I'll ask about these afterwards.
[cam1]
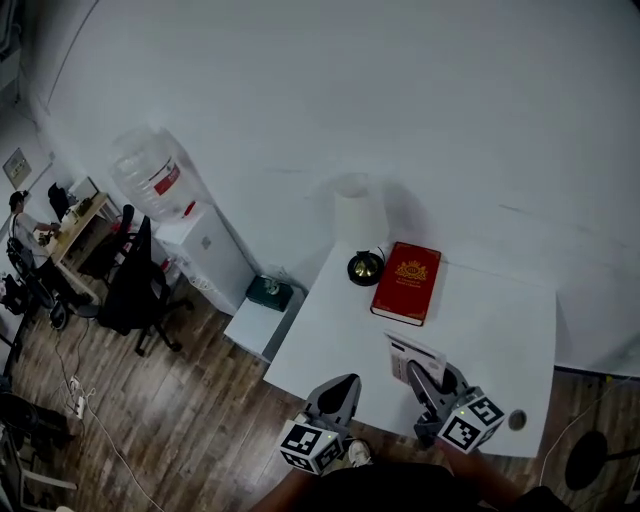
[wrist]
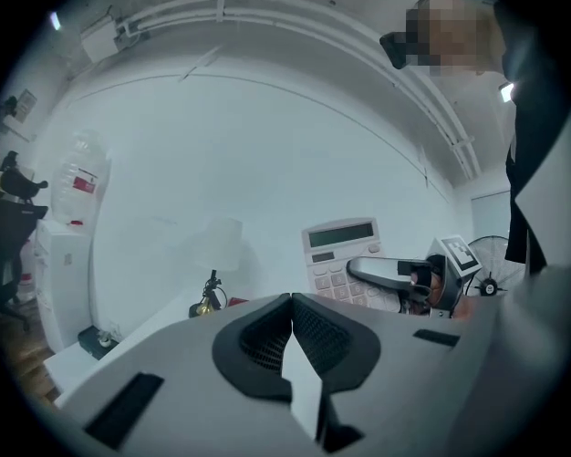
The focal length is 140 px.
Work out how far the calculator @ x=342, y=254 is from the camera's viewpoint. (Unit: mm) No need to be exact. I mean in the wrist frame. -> Seen from the camera, the calculator @ x=342, y=254 lies at a depth of 178 millimeters.
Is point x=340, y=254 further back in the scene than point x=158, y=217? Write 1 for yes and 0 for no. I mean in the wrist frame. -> 0
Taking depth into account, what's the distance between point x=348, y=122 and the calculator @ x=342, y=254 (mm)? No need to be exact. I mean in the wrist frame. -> The 3D distance between point x=348, y=122 and the calculator @ x=342, y=254 comes to 1192 millimeters.
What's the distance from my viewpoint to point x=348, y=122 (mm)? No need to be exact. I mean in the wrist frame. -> In camera coordinates, point x=348, y=122 has a depth of 872 millimeters.
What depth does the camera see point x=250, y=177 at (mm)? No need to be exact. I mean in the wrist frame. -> Point x=250, y=177 lies at roughly 648 millimeters from the camera.
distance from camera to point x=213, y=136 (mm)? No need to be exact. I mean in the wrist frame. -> The range from the camera to point x=213, y=136 is 620 millimeters.
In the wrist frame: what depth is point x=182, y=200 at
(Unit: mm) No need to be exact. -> The range from the camera to point x=182, y=200 is 558 millimeters.
